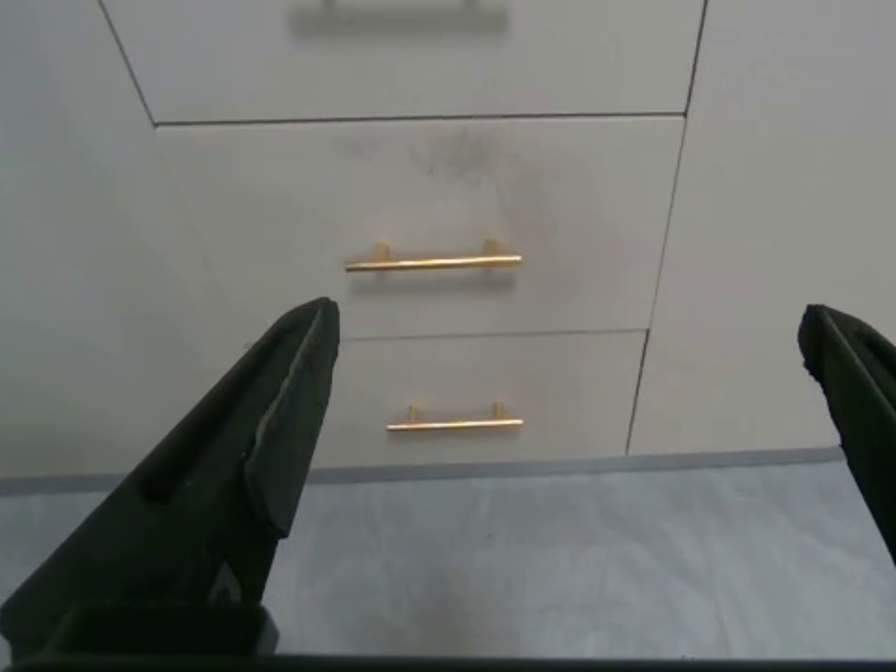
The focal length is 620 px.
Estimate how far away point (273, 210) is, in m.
0.507
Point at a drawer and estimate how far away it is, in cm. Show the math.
Pixel: (247, 58)
Edges: (129, 60), (691, 60)
Apparent size = 691 - 129 = 562 px
Real size ≈ 38.3 cm
Depth = focal length × real size / apparent size = 620 × 38.3 / 562 = 42.3 cm
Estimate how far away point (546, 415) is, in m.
0.727
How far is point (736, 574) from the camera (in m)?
0.759
